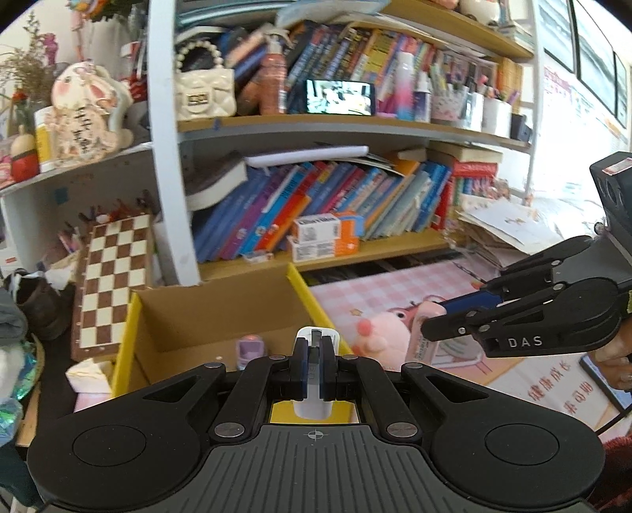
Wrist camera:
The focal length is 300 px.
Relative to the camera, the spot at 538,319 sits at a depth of 12.4cm.
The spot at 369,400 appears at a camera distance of 7.4cm.
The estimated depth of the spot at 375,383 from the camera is 8.5cm.
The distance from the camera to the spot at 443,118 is 54.5cm.
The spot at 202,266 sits 57.5cm from the camera.
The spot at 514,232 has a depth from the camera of 55.1cm.
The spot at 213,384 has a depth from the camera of 8.2cm.
